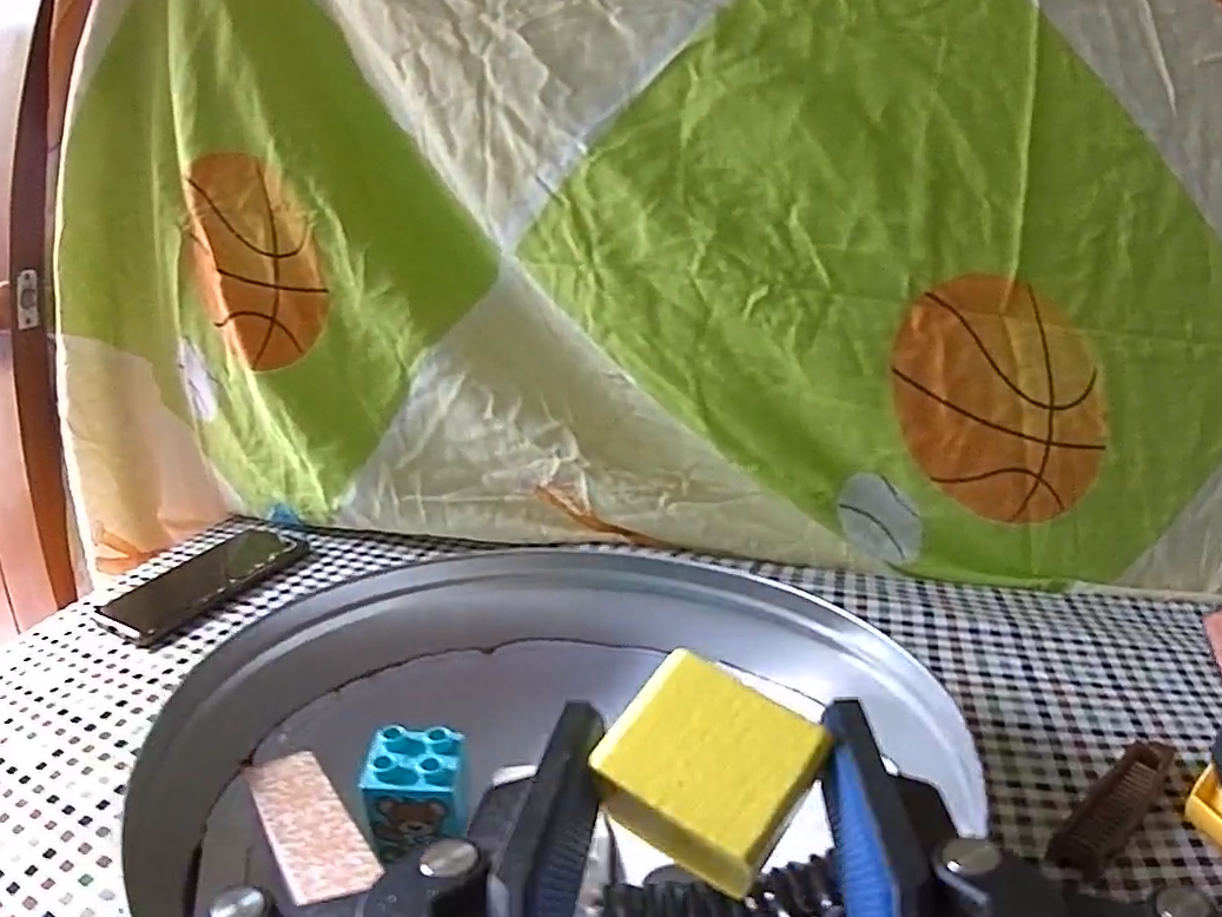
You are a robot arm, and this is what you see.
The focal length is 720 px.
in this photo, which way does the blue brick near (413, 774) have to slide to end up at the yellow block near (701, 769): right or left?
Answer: Right.
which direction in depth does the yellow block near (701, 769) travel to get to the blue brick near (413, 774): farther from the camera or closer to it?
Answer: Farther.
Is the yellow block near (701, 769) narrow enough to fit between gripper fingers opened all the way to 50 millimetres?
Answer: Yep.
